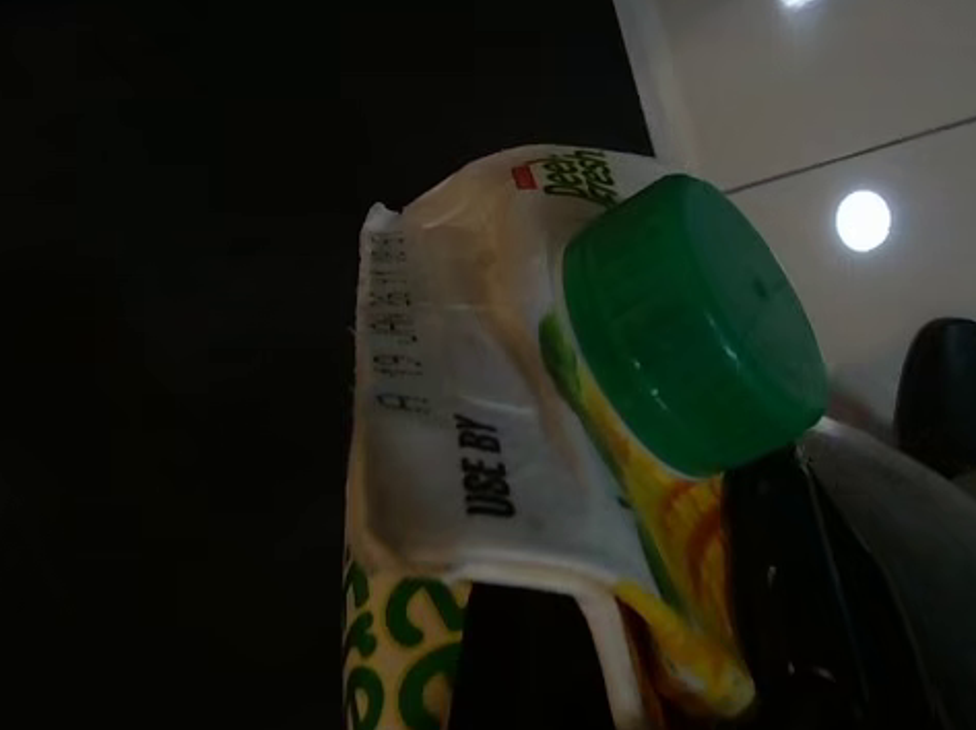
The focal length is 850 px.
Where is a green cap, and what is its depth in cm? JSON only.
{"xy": [694, 335], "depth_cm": 6.9}
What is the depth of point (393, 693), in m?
0.072
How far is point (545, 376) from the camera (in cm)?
7.4
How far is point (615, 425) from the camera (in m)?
0.073
